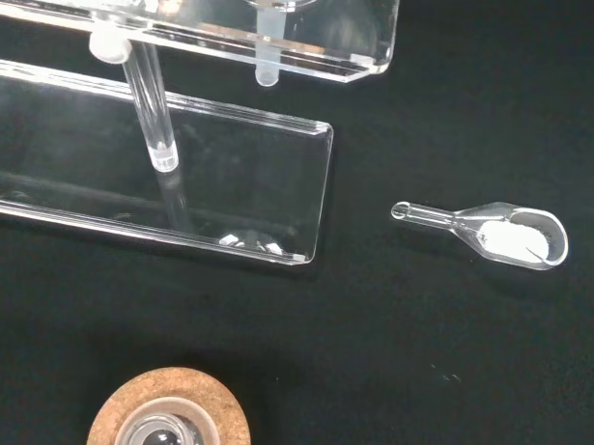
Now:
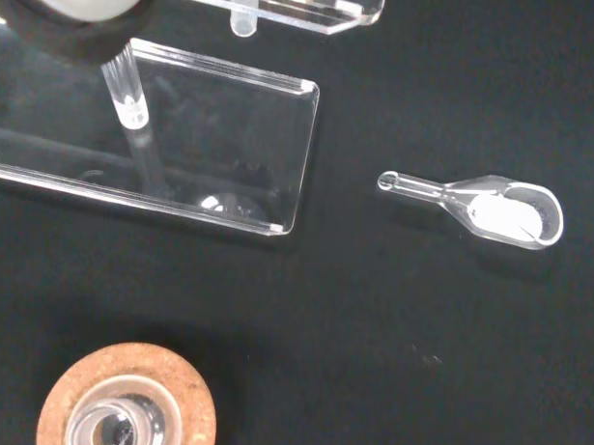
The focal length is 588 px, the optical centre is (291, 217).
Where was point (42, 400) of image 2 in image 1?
[89, 423]
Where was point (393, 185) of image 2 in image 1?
[406, 215]
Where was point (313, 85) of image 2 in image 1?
[327, 126]
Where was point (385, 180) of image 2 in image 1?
[398, 209]
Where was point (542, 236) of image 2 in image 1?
[549, 258]
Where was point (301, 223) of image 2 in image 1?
[321, 252]
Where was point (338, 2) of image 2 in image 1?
[353, 56]
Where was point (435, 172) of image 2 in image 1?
[444, 201]
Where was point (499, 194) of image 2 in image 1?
[506, 219]
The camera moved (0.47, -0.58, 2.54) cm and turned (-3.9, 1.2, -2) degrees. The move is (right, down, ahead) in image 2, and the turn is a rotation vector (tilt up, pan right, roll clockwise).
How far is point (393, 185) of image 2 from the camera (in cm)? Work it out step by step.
Same point in image 1: (406, 215)
Lens distortion: small
With the camera's turn undone = (406, 215) rotated by (3.9, -1.2, 2) degrees = (394, 179)
Parallax in y = 179 - 185 = -6 px, too small to triangulate
Depth by eye ~ 34.0 cm
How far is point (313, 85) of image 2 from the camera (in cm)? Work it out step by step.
Same point in image 1: (327, 126)
Lens distortion: small
With the camera's turn undone = (327, 126) rotated by (3.9, -1.2, 2) degrees = (319, 86)
Parallax in x = 319 - 313 = 6 px, too small to triangulate
Depth by eye ~ 35.4 cm
